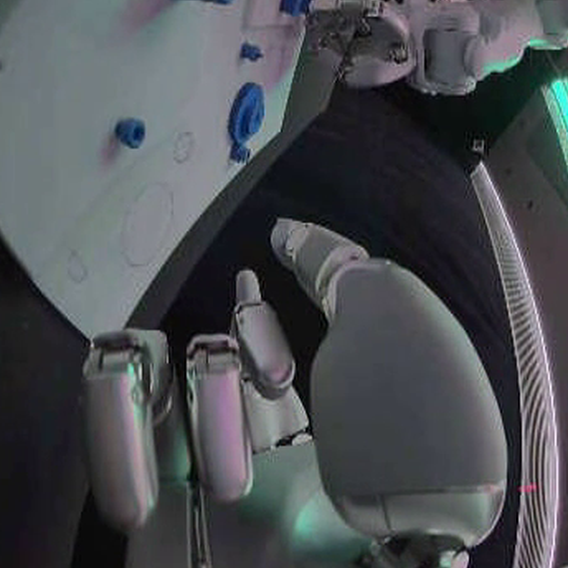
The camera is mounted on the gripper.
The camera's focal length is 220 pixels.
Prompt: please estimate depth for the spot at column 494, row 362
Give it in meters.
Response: Approximately 0.84 m.

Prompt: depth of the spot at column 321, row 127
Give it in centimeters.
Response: It's roughly 131 cm from the lens.

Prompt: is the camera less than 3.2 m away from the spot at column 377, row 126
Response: yes

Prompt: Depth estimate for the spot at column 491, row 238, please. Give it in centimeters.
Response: Estimated at 152 cm.

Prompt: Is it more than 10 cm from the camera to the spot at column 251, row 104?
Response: yes

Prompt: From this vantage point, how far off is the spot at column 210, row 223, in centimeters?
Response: I'd estimate 30 cm.

